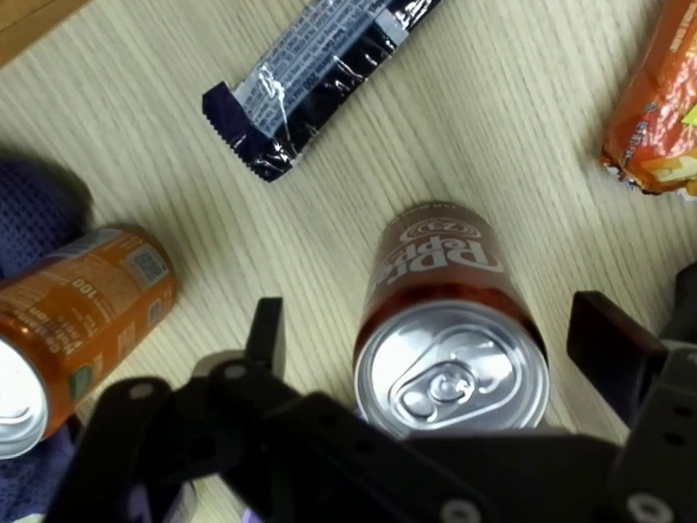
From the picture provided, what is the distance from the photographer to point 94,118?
243 millimetres

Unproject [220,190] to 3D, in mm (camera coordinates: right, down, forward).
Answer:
(-60, -33, 248)

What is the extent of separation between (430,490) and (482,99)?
181mm

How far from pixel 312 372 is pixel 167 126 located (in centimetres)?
14.0

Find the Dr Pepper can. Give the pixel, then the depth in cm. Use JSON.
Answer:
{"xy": [449, 313], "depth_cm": 13.9}

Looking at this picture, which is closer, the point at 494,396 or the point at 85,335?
the point at 494,396

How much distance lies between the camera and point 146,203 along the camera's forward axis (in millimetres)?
254

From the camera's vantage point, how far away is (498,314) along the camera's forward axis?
0.139 m

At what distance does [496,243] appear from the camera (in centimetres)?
20.9

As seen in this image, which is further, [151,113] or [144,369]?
[144,369]

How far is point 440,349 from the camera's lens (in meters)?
0.141

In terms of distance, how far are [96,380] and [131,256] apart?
0.059 m

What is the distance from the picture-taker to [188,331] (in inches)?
10.82

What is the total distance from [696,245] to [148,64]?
0.248 metres

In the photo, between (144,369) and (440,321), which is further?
(144,369)

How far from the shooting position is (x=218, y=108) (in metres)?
0.218

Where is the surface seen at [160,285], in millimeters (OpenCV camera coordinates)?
(-87, 11, 244)

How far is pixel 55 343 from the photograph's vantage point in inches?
6.95
